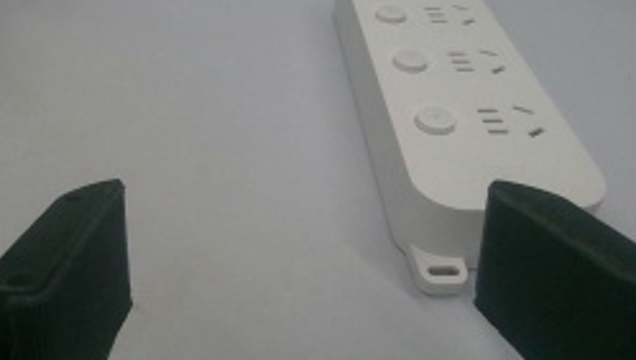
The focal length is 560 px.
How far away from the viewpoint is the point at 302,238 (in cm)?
20.9

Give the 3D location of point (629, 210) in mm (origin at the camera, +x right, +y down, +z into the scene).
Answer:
(122, 12, 238)

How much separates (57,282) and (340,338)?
0.128m

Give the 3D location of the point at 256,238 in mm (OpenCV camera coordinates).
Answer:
(-23, 22, 207)

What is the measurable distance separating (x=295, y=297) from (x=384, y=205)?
5.4cm

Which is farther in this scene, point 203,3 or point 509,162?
point 203,3

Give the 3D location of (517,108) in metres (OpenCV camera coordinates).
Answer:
(0.076, -0.028, 0.226)

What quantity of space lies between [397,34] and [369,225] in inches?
3.83

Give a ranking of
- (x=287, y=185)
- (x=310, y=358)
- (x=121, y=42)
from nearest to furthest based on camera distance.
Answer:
(x=310, y=358) < (x=287, y=185) < (x=121, y=42)

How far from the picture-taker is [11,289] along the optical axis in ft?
0.202

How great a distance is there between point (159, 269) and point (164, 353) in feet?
0.109

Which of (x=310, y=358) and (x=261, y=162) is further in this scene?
(x=261, y=162)

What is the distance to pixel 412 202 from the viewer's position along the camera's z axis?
19.4 centimetres

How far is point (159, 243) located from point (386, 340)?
87 millimetres

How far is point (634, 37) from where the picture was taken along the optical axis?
13.54 inches

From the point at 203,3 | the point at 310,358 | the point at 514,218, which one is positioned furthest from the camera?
the point at 203,3

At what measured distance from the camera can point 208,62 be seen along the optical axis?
0.952ft

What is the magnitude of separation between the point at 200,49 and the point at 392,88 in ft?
0.398

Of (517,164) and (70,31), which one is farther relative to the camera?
(70,31)

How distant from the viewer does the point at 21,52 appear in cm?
28.3

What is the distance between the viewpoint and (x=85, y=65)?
0.279m

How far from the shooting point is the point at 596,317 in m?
0.078

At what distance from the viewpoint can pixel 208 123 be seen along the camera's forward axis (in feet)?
0.832
